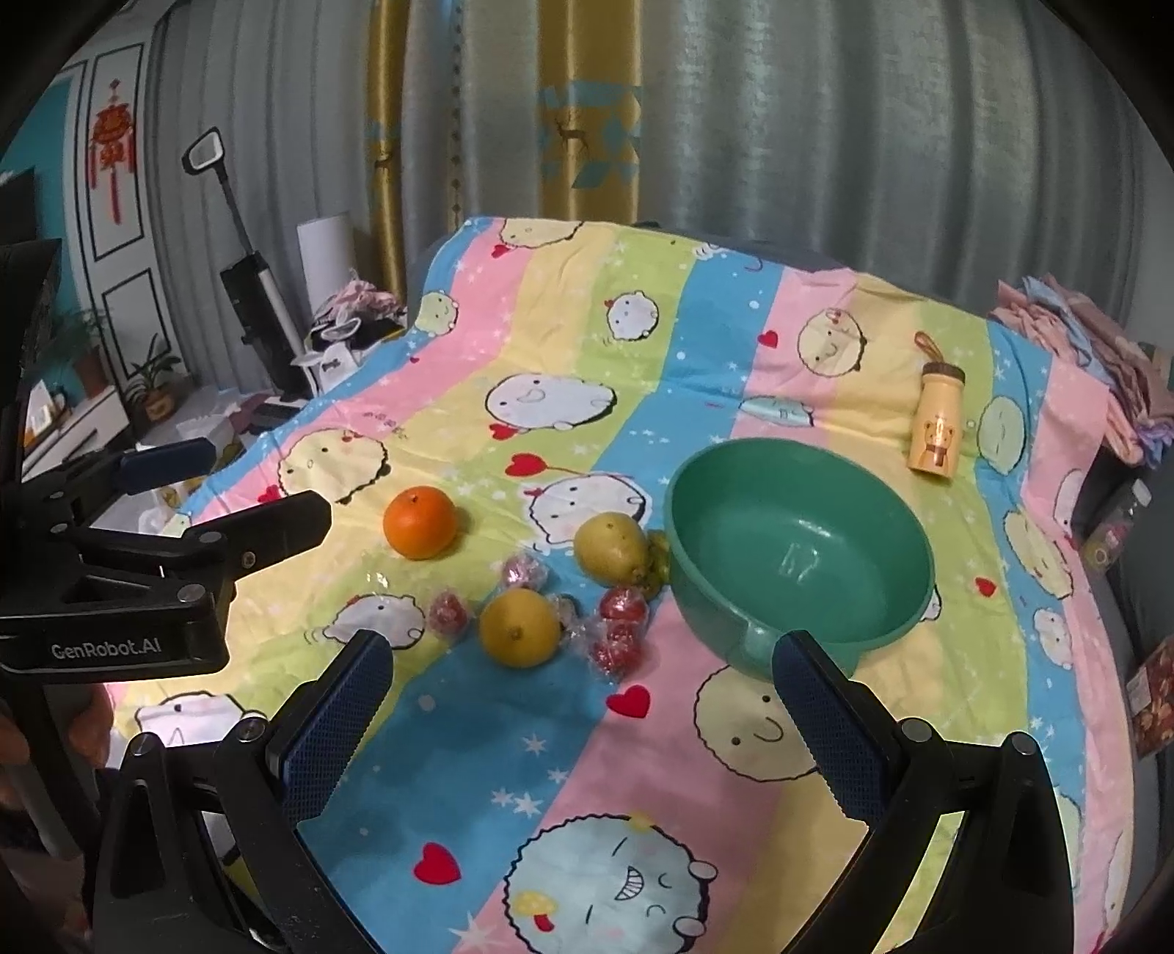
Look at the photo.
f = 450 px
Q: Does the yellow lemon-like fruit at <519, 628> stretch wider than 9.3 cm? Return a boolean.
A: false
Q: Tell me how far into the scene the yellow-green pear at <611, 547> sits, measured from the camera. Report lengths in centimeters.
A: about 32 cm
Q: Determine whether the yellow bottle at <936, 420> or the empty green bowl at <800, 551> is closer to the camera.
A: the empty green bowl
